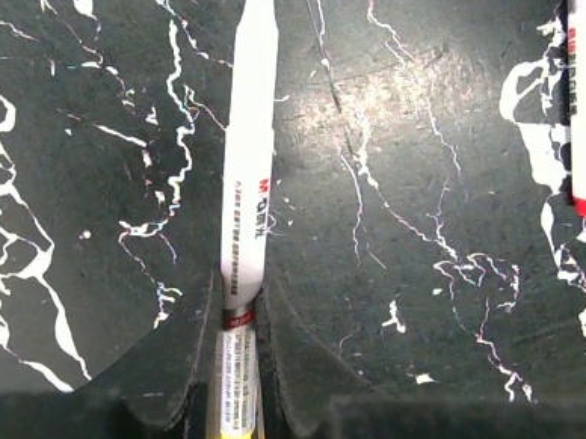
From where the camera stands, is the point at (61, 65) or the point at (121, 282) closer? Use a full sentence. Weighing the point at (61, 65) against the point at (121, 282) for camera distance, the nearer is the point at (61, 65).
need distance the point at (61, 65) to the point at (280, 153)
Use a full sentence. The actual distance between the point at (61, 65) and the point at (280, 153) is close to 0.079 metres.
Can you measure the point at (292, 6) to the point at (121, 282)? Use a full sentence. Measured in 3D, the distance from the point at (292, 6) to the point at (121, 282) is 0.119 metres.
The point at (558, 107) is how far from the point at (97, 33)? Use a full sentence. The point at (558, 107) lies at a distance from the point at (97, 33) of about 0.158 metres.
